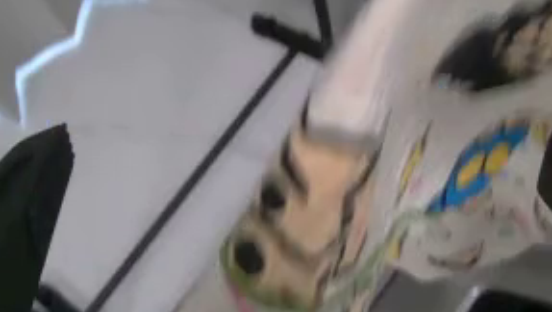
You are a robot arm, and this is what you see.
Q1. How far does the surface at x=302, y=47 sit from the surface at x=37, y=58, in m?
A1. 0.608 m

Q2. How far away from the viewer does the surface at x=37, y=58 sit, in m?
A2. It's about 1.403 m away.

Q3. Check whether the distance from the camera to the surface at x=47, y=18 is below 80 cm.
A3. No

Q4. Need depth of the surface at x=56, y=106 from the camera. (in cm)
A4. 136.3 cm from the camera.

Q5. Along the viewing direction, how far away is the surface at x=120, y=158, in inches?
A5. Around 50.4 in.

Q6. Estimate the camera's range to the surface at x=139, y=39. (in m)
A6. The camera is 1.414 m from the surface at x=139, y=39.

